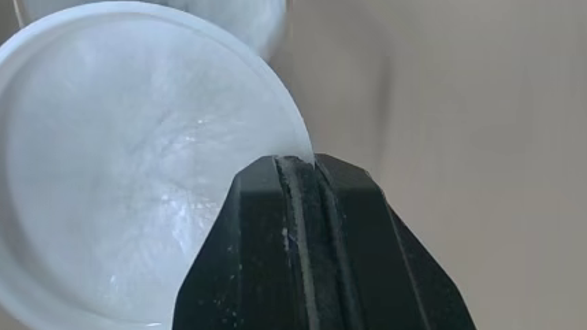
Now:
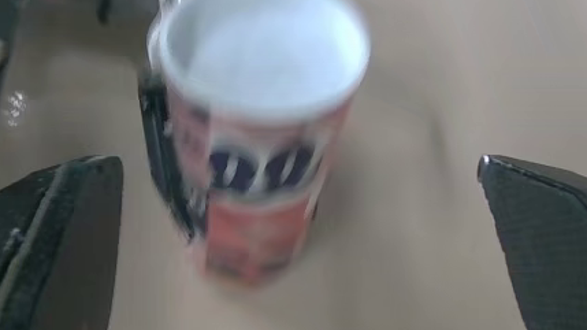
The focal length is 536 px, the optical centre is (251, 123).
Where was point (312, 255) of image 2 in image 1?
hidden
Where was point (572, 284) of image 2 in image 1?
on the gripper
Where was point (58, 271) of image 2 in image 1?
on the gripper
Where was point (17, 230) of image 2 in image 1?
on the gripper
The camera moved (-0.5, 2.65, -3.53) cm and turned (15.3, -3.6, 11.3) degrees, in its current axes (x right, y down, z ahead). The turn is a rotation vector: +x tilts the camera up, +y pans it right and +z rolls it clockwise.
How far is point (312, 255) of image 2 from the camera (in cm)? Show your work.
Match in image 1: hidden, so can't triangulate
Depth by eye ≈ 27.8 cm
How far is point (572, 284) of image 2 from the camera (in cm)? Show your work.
Match in image 1: it moves with the camera, so can't triangulate
Depth by eye ≈ 7.5 cm
